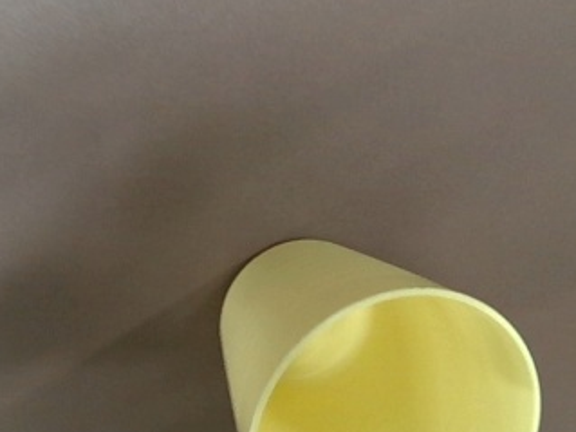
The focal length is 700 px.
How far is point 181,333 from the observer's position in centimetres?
23.5

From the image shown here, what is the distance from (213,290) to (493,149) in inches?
4.28

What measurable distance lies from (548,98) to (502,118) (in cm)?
1.8

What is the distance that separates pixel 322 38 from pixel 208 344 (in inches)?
4.27

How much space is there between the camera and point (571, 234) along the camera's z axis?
0.267 metres

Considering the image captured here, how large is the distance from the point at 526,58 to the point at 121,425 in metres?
0.186

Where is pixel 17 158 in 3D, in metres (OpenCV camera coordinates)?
(-0.082, -0.018, 0.206)

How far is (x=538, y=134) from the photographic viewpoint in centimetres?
25.4

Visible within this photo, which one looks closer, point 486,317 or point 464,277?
point 486,317

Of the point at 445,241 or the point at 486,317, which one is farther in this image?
the point at 445,241

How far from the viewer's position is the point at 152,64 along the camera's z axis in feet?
0.697

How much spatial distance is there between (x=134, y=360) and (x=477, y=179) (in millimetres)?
134

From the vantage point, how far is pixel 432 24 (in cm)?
23.4

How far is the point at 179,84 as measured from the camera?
216 millimetres

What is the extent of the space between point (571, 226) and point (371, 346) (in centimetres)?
9.0

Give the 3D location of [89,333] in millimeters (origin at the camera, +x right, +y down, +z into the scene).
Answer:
(-65, 39, 225)

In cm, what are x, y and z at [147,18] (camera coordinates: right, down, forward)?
(-4.3, -6.0, 20.9)

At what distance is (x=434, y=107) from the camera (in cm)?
24.1

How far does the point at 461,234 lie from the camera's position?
0.838 feet

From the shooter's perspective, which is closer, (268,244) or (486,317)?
(486,317)

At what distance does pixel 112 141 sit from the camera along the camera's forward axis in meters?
0.214
